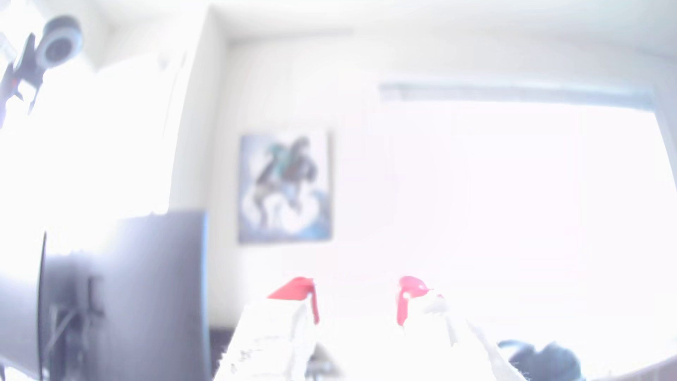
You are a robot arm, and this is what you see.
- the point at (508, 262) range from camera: 96.6cm.
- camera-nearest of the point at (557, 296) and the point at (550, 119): The point at (557, 296).
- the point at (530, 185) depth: 102.3cm.
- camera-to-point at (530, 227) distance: 98.9cm.
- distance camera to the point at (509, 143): 106.5cm.
